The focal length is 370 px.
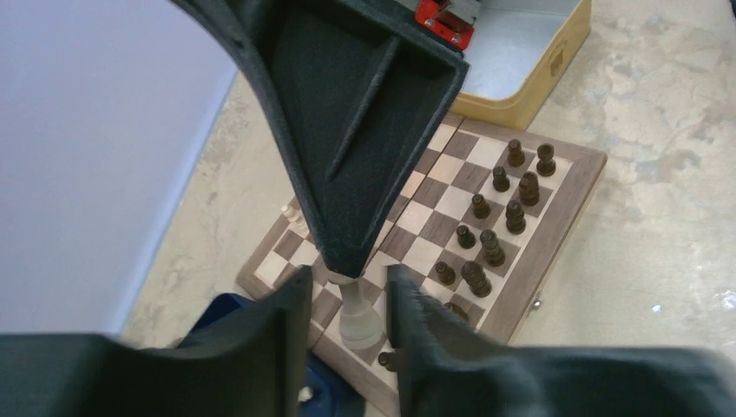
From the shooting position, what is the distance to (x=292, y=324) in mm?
119

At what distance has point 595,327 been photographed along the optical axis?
29.0 cm

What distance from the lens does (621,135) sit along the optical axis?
1.161 ft

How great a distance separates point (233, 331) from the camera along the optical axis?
8.2cm

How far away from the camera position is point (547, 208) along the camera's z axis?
12.77 inches

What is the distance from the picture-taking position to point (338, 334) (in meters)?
0.347

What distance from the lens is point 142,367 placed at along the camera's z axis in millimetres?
42

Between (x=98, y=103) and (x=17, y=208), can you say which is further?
(x=98, y=103)

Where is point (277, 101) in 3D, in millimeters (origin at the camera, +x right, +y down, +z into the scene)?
(-28, -32, 108)

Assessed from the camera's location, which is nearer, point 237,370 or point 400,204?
point 237,370

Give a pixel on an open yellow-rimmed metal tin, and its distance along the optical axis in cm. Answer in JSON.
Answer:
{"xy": [508, 103], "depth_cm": 36.1}

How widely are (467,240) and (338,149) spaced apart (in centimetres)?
23.6

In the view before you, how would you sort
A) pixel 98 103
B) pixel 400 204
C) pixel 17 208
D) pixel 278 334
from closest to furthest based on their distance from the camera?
pixel 278 334 < pixel 400 204 < pixel 17 208 < pixel 98 103

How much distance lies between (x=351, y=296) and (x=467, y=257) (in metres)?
0.209

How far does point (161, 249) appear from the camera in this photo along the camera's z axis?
1.813 feet

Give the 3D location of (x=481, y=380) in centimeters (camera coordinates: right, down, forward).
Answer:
(1.3, 2.1, 4.6)

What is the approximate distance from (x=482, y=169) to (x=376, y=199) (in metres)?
0.267

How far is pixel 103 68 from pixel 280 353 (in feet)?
2.016
